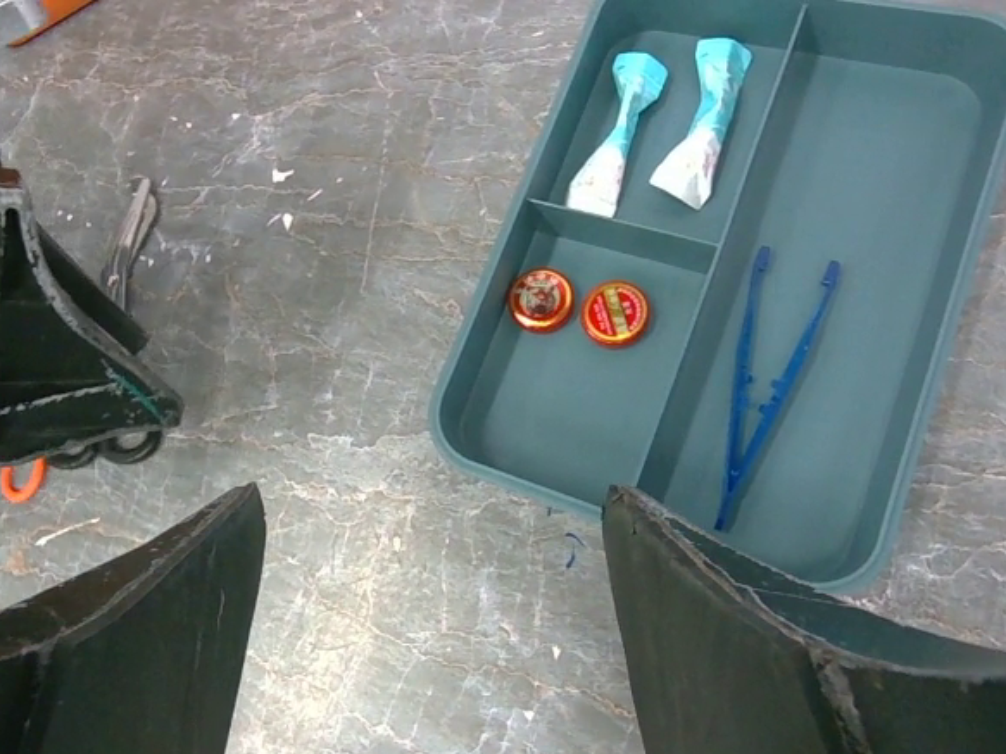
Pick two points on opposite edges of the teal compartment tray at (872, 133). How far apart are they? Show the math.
Actual size ≈ 15.5 cm
Edges: (521, 185), (958, 318)
Size in the image = √((958 - 521)² + (318 - 185)²) = 457 px
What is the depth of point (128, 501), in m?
0.330
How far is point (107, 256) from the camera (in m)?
0.367
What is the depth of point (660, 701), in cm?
11.2
